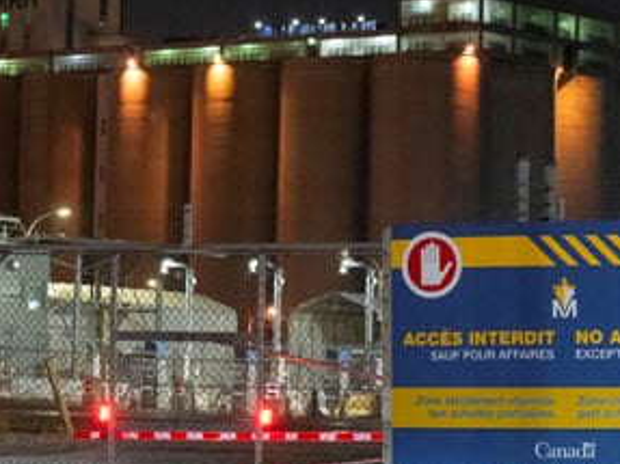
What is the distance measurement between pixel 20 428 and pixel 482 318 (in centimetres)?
2659

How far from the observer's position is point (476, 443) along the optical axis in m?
15.0

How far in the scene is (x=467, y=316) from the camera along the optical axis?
15092mm

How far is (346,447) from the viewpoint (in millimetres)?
40078

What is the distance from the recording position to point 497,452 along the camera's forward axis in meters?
14.9

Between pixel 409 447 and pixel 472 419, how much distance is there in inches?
22.7

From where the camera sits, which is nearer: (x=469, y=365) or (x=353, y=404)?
(x=469, y=365)

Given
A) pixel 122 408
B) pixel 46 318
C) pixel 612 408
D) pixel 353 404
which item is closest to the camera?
pixel 612 408

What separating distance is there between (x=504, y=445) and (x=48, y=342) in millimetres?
41498

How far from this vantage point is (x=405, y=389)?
15.4m

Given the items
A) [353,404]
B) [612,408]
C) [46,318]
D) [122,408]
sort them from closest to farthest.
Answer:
1. [612,408]
2. [122,408]
3. [353,404]
4. [46,318]

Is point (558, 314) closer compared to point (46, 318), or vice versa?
point (558, 314)

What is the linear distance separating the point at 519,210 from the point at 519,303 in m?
1.92

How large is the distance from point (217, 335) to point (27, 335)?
124 feet

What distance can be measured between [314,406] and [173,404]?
11.0 feet

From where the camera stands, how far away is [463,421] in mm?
15108

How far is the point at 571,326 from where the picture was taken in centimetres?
1480

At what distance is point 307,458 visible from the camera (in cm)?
3659

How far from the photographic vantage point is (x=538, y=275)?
48.8ft

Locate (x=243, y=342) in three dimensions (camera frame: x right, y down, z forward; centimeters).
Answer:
(-78, 129, 2407)

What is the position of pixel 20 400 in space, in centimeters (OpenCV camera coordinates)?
(-639, 372, 4545)

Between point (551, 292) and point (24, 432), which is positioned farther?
point (24, 432)

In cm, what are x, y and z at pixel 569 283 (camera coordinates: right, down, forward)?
(186, 37, 1479)
